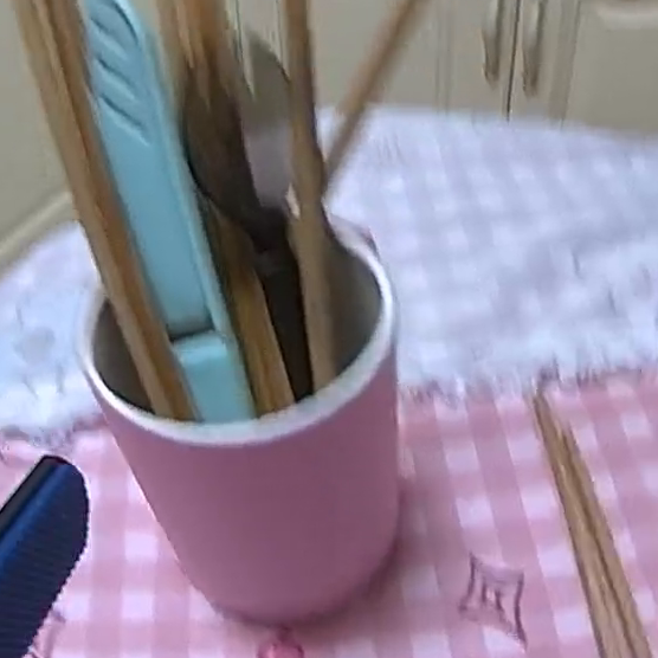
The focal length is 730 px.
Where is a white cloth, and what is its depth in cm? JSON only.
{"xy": [536, 249], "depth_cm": 35.2}
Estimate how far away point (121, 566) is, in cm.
23.1
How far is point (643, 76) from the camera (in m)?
0.759
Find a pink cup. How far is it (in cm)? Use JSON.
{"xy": [279, 516], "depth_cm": 17.4}
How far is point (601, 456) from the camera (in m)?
0.266
